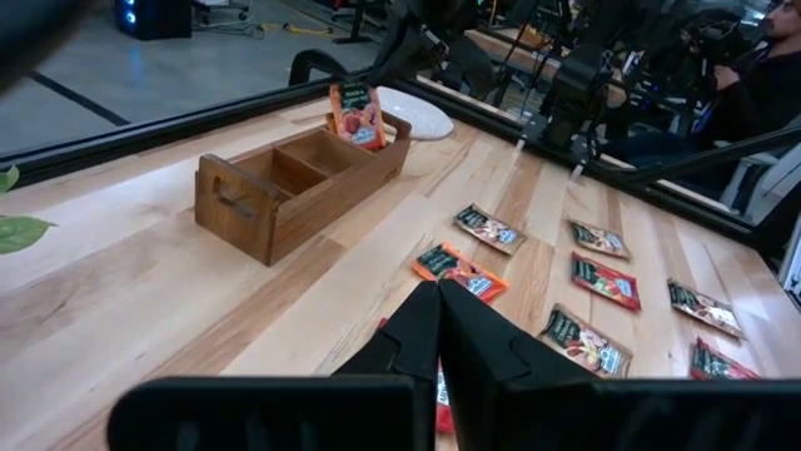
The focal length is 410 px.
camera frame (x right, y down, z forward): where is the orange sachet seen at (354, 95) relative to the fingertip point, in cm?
[-6.2, -16.3, 32.8]
